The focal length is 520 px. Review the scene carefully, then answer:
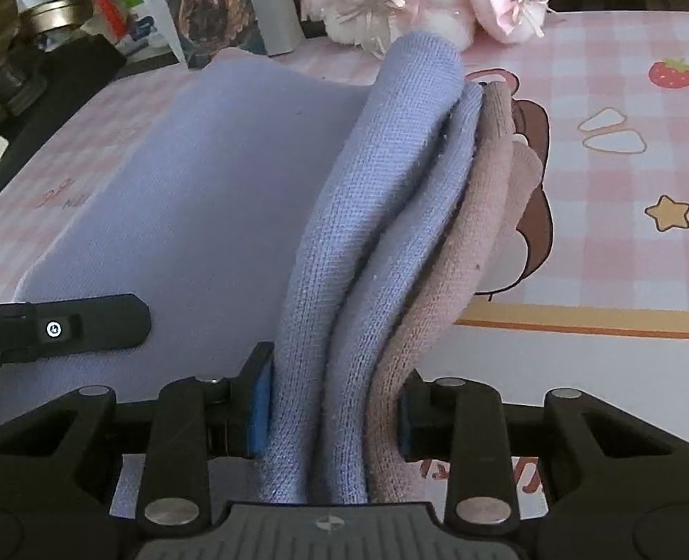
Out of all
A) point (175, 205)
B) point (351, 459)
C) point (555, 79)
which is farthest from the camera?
point (555, 79)

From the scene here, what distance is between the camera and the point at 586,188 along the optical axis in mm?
271

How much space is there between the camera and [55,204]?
1.666 feet

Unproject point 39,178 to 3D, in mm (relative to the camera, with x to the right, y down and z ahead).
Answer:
(-383, -121, 580)

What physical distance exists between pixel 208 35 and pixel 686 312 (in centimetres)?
55.0

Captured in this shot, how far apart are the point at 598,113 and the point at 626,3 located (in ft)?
0.661

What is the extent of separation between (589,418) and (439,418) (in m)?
0.027

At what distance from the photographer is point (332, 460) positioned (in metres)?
0.108

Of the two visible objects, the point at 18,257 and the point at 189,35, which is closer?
the point at 18,257

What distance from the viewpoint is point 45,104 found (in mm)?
662

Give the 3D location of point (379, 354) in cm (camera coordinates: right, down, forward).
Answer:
(0.7, 1.6, 11.2)

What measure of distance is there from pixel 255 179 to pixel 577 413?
0.128 m

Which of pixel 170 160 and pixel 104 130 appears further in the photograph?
pixel 104 130

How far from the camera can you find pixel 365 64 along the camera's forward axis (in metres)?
0.451

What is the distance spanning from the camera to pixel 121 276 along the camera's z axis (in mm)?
164

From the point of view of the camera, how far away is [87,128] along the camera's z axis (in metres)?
0.625

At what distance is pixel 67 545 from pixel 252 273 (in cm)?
11.1

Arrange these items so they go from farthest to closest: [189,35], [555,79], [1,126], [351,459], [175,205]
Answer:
1. [1,126]
2. [189,35]
3. [555,79]
4. [175,205]
5. [351,459]

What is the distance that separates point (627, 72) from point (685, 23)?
103 mm

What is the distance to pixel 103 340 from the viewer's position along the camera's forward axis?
142 mm

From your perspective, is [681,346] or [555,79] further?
[555,79]

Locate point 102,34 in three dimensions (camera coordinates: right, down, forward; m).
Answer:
(-0.398, -0.397, 0.739)

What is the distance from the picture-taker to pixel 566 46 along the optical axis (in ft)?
1.202
